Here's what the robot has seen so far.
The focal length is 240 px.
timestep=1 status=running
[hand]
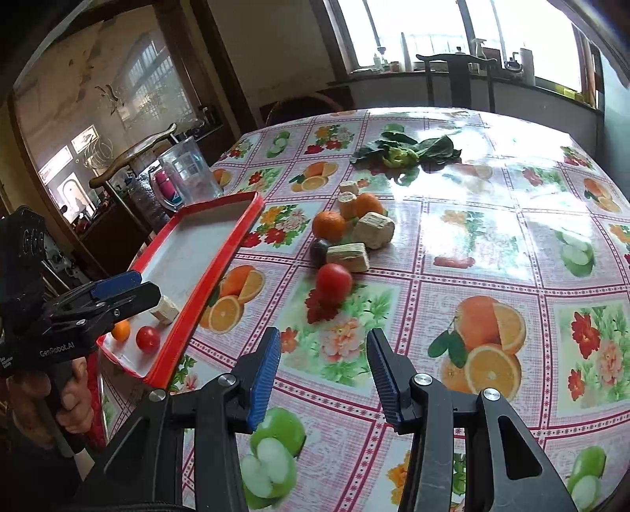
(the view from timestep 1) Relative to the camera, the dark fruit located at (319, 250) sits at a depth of 23.2 cm.
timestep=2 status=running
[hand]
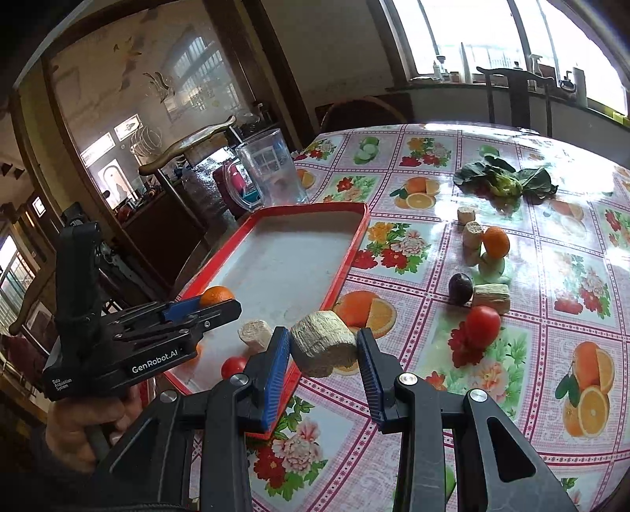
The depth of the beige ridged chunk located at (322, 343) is 11.0 cm.
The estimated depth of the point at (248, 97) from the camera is 133.9 cm.
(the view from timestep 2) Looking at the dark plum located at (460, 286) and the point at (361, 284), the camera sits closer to the dark plum located at (460, 286).
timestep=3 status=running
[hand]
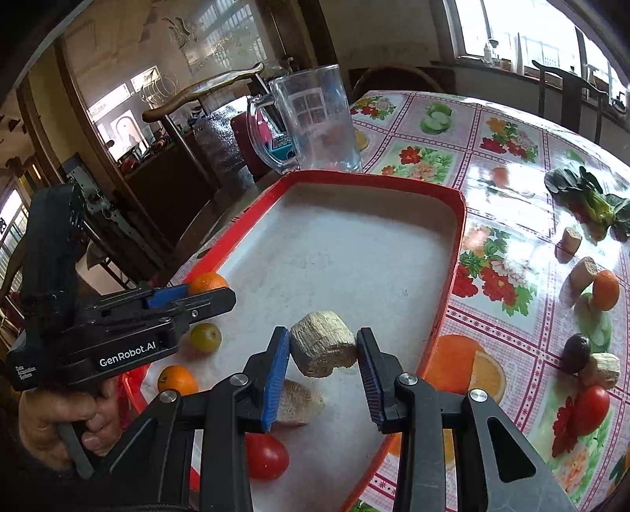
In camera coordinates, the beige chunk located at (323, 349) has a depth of 10.8 cm.
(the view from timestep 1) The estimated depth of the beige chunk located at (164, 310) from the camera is 23.5 cm.
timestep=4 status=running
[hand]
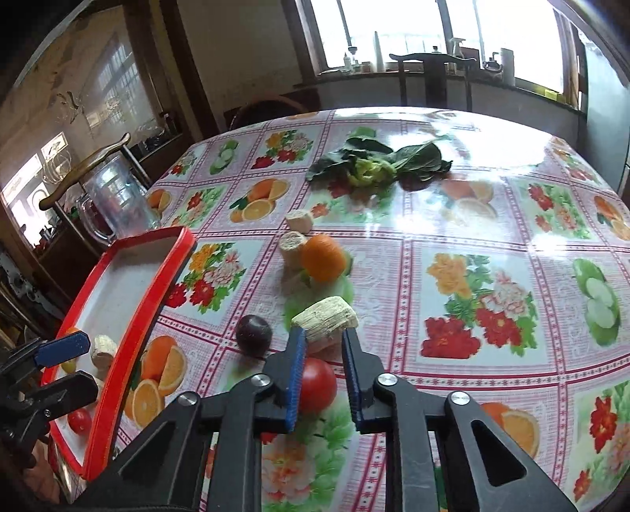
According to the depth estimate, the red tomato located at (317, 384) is 11.4 cm from the camera.
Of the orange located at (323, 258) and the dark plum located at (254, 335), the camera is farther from the orange.
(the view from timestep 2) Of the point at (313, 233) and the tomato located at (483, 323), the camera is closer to the tomato located at (483, 323).
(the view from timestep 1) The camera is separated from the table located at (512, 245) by 19.1 cm.
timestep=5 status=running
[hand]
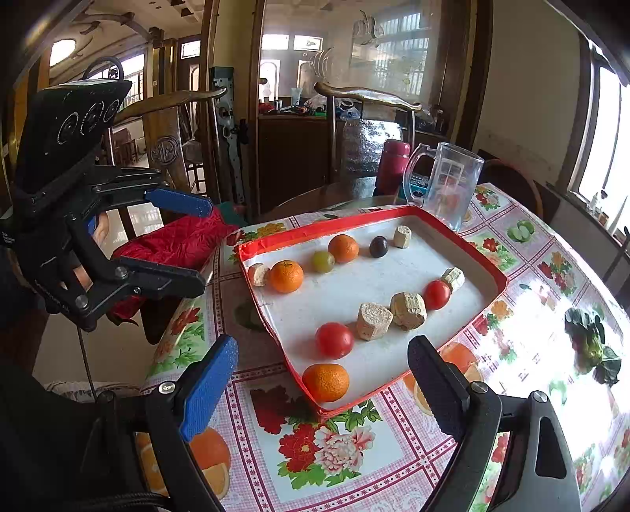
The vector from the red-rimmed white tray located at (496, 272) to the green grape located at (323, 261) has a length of 24.2 cm.
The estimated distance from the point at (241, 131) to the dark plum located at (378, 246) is 111.0 cm.
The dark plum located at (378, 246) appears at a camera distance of 30.2 cm.
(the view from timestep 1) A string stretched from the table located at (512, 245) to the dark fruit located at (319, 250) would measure 20.2 cm.
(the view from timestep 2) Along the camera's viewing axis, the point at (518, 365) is 13.7 cm out.
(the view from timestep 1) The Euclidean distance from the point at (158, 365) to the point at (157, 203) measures 77.2 cm.
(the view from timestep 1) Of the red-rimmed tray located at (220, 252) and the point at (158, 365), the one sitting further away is the red-rimmed tray located at (220, 252).
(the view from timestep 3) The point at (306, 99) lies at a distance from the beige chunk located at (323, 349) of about 24.0 cm.
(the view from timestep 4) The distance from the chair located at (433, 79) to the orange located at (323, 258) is 132.5 cm.
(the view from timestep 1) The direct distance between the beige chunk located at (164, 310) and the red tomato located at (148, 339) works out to 4.1 cm.
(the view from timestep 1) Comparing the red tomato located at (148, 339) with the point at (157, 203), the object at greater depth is the point at (157, 203).
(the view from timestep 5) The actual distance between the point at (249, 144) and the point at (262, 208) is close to 39.1 cm.
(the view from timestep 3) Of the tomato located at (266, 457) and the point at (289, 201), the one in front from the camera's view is the tomato located at (266, 457).
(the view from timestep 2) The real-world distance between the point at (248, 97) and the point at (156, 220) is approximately 108.6 cm.
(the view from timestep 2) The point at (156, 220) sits 99.2 cm from the camera.
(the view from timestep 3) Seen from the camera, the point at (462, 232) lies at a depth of 15.6 cm.
